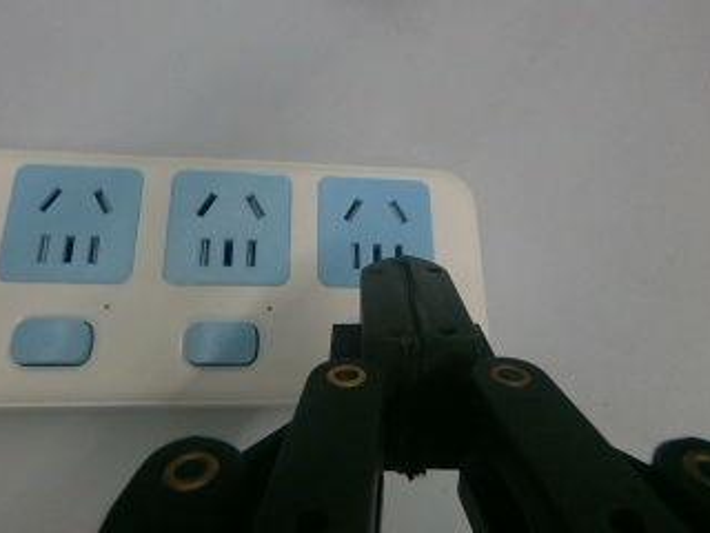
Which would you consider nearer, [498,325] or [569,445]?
[569,445]

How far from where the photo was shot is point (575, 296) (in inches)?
7.06

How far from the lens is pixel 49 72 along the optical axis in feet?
0.578

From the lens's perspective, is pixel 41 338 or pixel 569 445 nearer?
pixel 569 445

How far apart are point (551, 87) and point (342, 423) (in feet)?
0.631

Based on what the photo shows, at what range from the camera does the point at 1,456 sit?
0.459 feet

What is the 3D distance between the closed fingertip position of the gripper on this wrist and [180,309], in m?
0.058

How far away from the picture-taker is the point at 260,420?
5.97 inches

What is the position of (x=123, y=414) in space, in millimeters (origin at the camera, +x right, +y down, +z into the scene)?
(-71, 45, 147)

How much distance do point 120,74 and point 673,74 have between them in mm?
235

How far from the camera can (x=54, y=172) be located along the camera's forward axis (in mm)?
134

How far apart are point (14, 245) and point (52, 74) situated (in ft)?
0.277

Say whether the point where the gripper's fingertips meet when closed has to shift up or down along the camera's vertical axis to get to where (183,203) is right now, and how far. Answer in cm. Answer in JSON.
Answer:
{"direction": "up", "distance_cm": 2.5}

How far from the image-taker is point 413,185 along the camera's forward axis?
149 millimetres

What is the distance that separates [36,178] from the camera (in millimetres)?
133

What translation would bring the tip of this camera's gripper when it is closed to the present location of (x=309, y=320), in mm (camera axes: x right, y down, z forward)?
(-22, 7, 19)

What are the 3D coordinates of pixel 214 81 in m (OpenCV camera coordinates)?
(-0.054, -0.071, 0.184)

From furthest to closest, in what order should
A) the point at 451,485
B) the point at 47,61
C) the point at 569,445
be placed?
the point at 47,61 → the point at 451,485 → the point at 569,445

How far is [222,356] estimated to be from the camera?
0.126 metres

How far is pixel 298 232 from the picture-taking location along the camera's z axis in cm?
13.9

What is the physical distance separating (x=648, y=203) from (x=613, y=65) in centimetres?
6.6

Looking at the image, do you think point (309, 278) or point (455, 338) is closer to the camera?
point (455, 338)

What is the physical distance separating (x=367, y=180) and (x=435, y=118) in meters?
0.064

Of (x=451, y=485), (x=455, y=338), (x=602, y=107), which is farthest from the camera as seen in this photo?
(x=602, y=107)

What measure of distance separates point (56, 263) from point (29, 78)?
0.091 meters

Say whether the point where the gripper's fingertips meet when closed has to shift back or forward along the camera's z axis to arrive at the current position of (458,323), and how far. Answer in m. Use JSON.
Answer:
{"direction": "back", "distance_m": 0.030}

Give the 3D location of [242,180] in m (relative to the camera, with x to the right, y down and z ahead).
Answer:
(-0.033, -0.025, 0.141)
